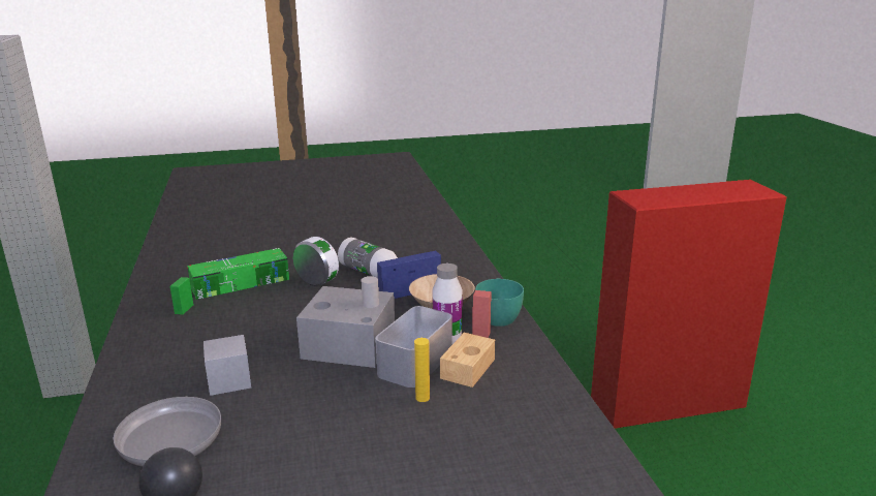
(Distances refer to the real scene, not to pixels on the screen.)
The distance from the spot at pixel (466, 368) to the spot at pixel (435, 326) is 11.6 cm.
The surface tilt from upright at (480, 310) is 0 degrees.
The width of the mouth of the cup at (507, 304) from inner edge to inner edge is 7.4 cm.
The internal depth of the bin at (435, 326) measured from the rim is 5.8 cm.
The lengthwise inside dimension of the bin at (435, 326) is 11.4 cm.
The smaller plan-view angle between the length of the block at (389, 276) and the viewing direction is 64 degrees.
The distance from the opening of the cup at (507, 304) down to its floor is 4.7 cm.
